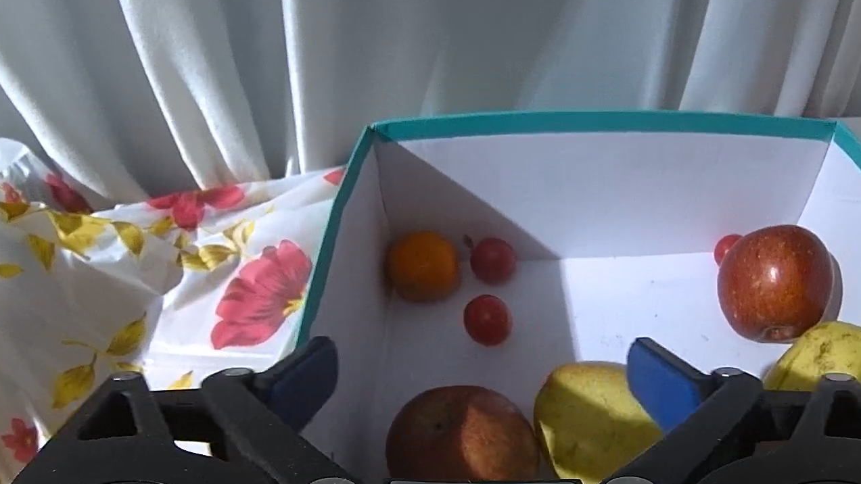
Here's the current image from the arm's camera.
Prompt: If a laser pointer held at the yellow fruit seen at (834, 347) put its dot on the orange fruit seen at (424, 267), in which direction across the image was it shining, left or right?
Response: left

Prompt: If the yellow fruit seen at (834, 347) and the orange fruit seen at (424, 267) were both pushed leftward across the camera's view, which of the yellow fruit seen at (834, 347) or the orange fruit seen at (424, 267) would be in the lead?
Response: the orange fruit

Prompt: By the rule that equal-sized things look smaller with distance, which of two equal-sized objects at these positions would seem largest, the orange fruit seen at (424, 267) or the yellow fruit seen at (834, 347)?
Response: the yellow fruit

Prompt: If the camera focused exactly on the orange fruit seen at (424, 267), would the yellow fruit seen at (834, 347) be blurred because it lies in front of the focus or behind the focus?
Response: in front of the focus

